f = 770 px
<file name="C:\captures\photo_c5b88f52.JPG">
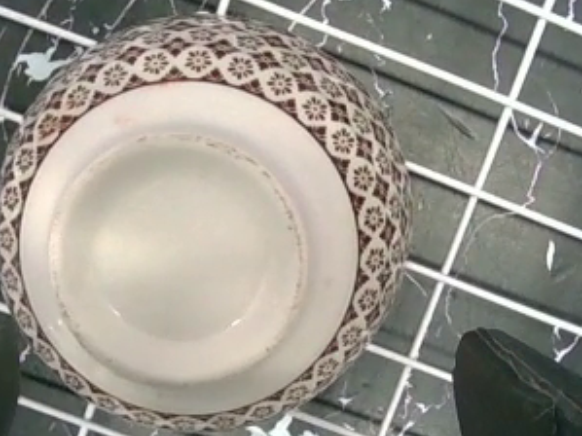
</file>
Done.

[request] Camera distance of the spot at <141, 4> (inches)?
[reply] 10.0 inches
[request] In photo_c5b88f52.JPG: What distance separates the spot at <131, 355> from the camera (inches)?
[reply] 6.2 inches
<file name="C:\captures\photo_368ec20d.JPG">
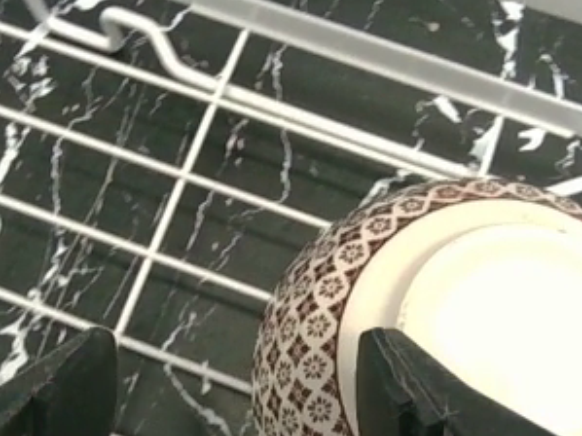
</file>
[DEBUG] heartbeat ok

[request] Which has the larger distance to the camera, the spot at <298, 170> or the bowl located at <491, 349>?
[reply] The spot at <298, 170>
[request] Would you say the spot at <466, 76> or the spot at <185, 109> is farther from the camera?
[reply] The spot at <185, 109>
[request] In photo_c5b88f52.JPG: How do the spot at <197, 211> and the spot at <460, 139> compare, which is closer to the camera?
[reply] The spot at <197, 211>
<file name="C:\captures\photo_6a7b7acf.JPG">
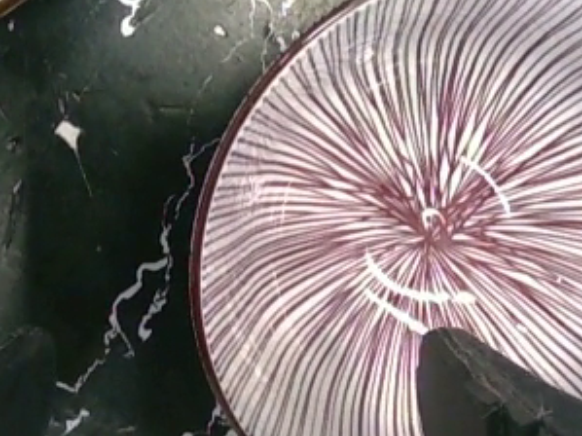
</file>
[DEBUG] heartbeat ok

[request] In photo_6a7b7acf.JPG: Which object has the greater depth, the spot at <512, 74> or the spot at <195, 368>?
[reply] The spot at <195, 368>
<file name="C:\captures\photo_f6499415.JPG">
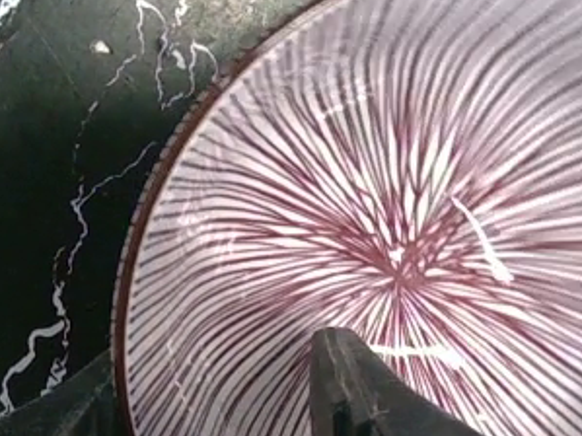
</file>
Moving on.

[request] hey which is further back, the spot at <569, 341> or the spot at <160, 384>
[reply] The spot at <569, 341>
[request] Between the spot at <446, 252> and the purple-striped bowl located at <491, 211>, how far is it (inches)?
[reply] 0.5 inches
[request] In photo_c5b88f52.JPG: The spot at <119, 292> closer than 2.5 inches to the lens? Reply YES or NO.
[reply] NO
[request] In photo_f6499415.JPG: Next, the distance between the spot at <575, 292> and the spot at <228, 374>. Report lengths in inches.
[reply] 2.7 inches
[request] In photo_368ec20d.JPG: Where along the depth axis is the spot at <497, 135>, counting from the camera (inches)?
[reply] 11.1 inches
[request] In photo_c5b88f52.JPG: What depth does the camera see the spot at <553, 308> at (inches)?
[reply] 10.6 inches
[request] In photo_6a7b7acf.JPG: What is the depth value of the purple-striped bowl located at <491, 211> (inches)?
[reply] 7.2 inches
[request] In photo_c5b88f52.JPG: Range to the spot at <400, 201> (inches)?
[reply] 7.5 inches
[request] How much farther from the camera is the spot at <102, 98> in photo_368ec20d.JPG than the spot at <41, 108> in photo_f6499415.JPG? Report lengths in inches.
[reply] 5.4 inches
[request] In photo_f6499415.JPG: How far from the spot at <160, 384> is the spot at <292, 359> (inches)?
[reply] 1.2 inches
